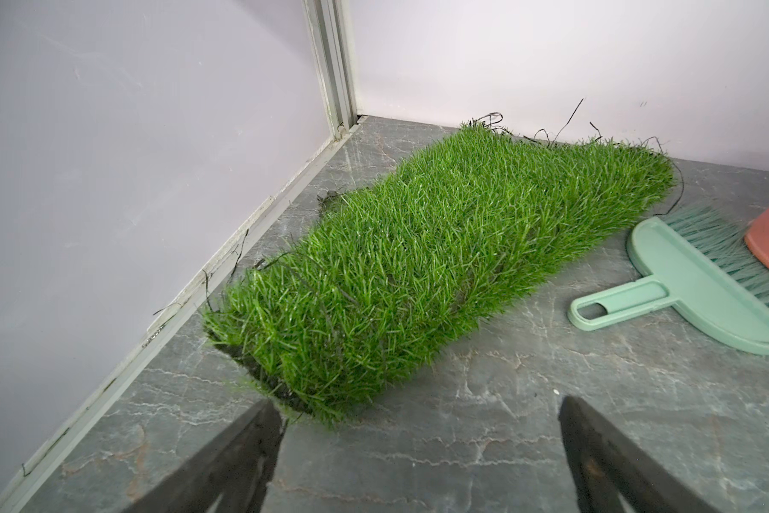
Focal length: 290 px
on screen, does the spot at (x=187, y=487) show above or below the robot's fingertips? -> Below.
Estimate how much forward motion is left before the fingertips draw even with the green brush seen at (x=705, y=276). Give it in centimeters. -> About 12.3 centimeters.
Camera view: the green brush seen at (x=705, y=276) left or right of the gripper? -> Right.
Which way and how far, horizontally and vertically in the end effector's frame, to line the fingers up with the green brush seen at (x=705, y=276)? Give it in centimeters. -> Right 22.0 centimeters; down 2.5 centimeters.
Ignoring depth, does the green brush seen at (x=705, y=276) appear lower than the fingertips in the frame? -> No.
